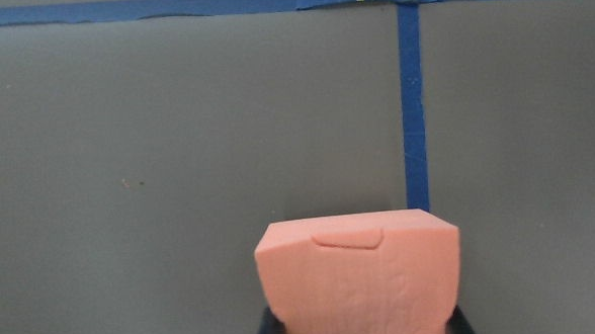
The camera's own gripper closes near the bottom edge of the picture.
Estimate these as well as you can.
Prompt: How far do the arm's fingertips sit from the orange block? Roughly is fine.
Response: 0.03 metres

